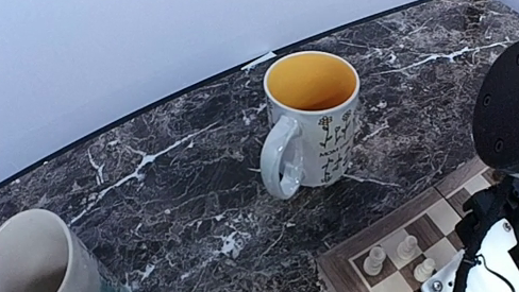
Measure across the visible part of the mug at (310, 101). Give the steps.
Actual span ≈ 13.7 cm
Edges: (307, 185), (312, 51)
Apparent span = √((312 − 307)² + (185 − 51)²) = 134 px
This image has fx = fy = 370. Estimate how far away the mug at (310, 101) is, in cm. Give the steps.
Depth = focal length × actual span / apparent span = 370 × 13.7 / 134 = 37.8 cm
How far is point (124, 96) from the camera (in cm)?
49.6
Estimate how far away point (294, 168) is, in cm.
36.5
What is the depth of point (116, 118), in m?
0.513
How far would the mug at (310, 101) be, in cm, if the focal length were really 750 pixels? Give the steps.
Depth = focal length × actual span / apparent span = 750 × 13.7 / 134 = 76.7 cm
